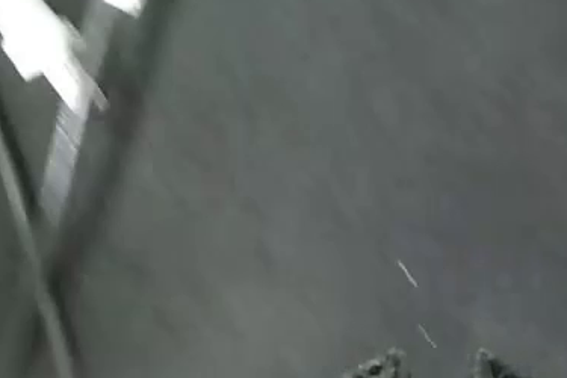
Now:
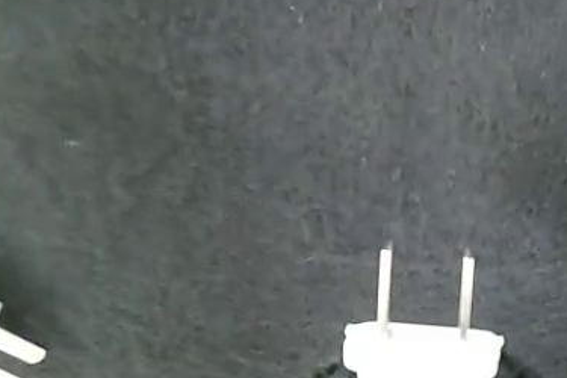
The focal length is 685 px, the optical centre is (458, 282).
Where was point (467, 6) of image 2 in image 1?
out of view
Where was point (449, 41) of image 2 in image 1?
out of view
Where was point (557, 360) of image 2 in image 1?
[523, 184]
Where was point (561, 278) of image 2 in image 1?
[540, 101]
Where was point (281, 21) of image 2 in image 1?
out of view
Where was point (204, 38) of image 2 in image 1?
out of view
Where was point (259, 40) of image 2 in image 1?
out of view
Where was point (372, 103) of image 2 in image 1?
out of view
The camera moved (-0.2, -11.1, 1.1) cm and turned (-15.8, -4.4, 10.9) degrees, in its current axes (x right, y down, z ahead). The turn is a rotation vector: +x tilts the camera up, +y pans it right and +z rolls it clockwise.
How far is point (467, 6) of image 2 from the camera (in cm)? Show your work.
Same point in image 1: out of view, so can't triangulate
Depth by eye: about 13.7 cm
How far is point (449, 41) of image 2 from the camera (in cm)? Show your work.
Same point in image 1: out of view, so can't triangulate
Depth by eye: about 14.0 cm
